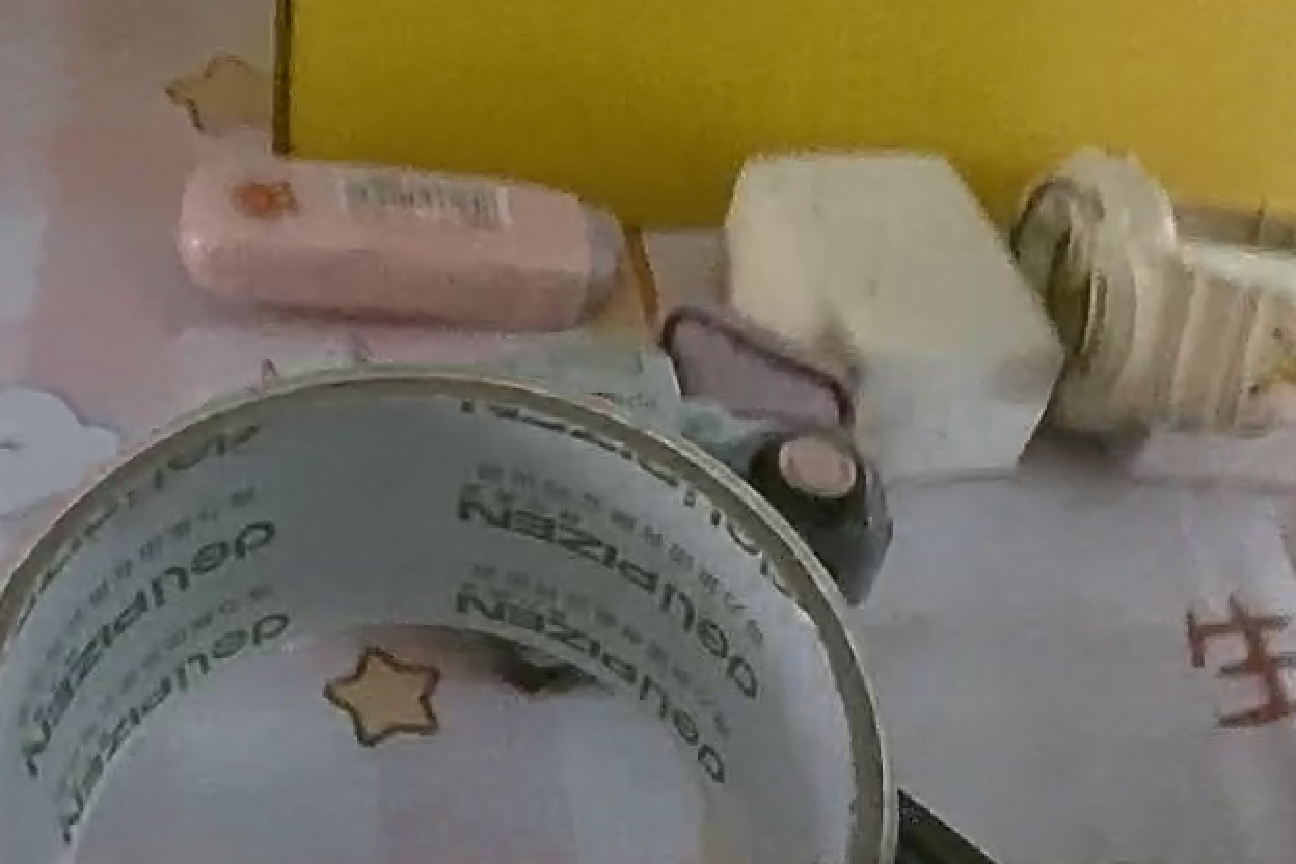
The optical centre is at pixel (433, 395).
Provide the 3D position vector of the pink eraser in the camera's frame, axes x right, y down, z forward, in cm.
(-0.4, -3.0, 24.9)

